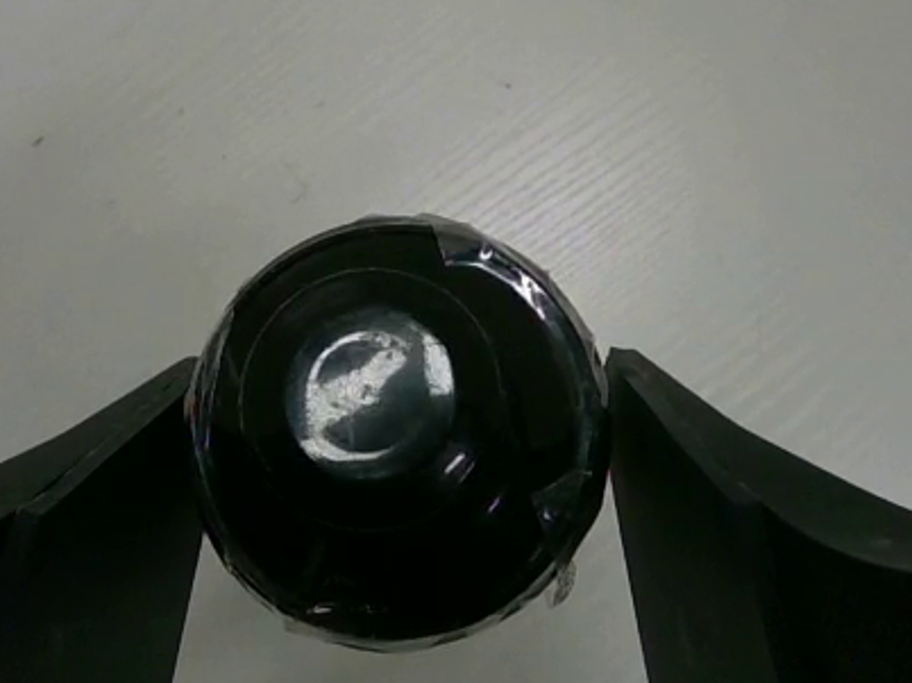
Q1. What does the black knob measure across, in cm?
A1. 5.3cm

Q2. So how far away from us is the black knob in this picture, in cm?
A2. 10.8cm

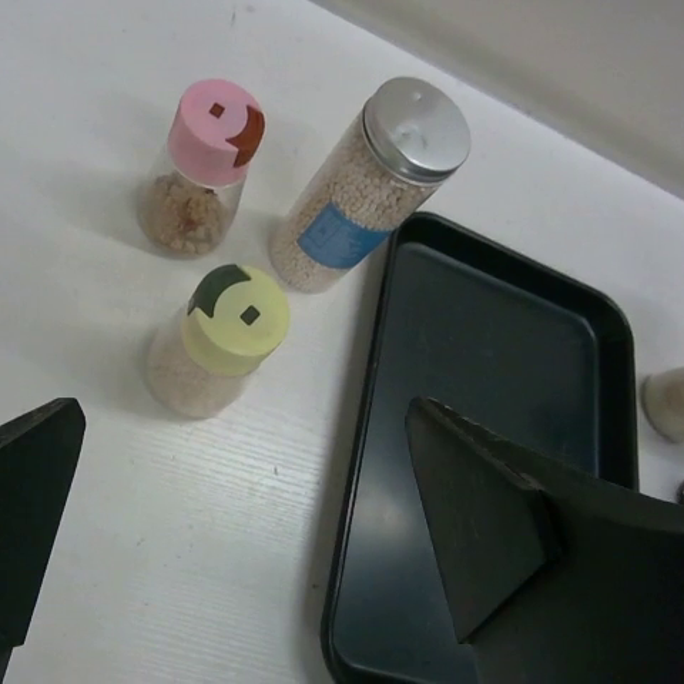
Q3. What does the silver-capped condiment bottle @ (405, 143) measure across, in cm?
A3. 5.5cm

Q4. So how far away from us is the silver-capped condiment bottle @ (405, 143) in this picture, in cm?
A4. 27.1cm

